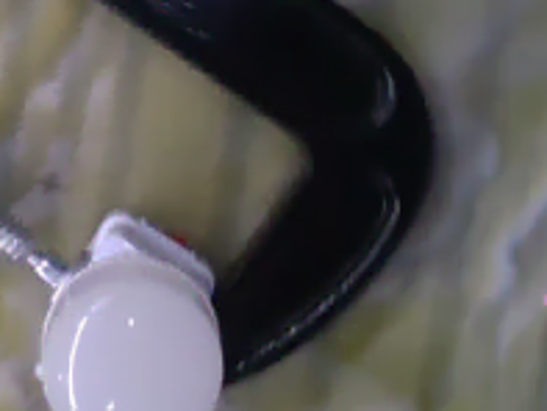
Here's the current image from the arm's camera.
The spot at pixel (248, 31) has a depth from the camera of 40.8 cm.
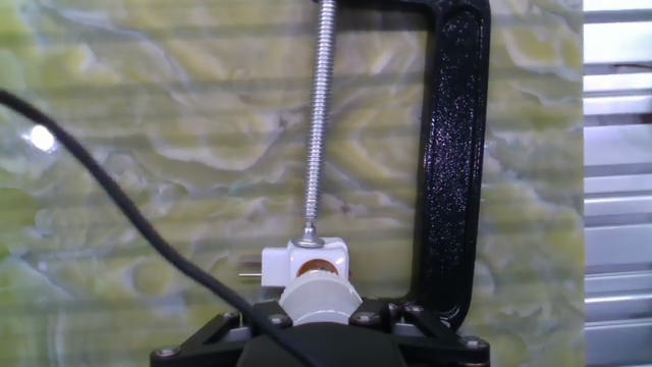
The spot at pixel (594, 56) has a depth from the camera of 35.9 cm.
